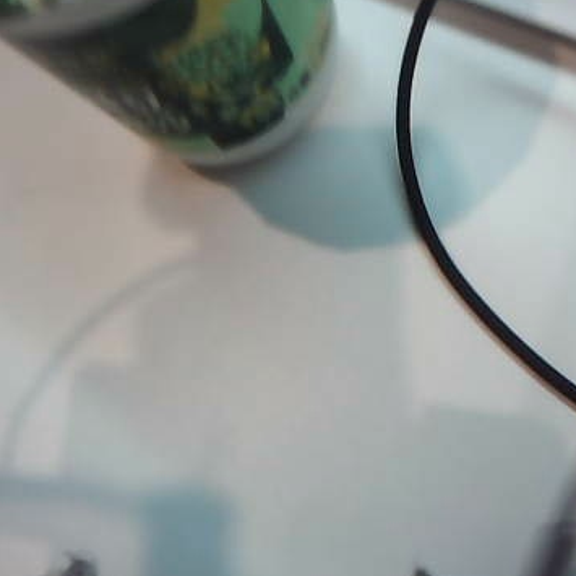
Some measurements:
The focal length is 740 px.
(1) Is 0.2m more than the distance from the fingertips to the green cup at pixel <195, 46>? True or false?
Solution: True
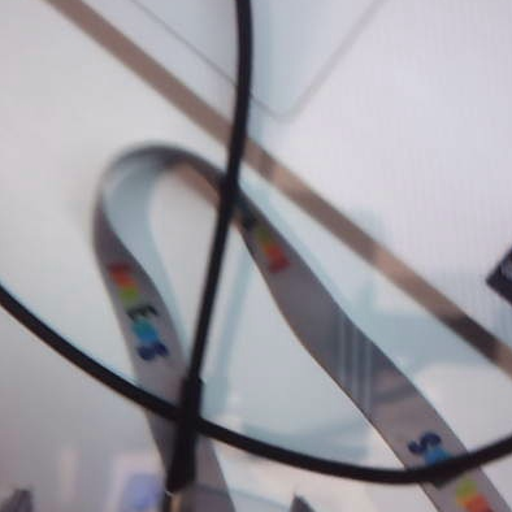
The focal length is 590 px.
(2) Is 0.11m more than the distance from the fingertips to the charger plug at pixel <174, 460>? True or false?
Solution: True
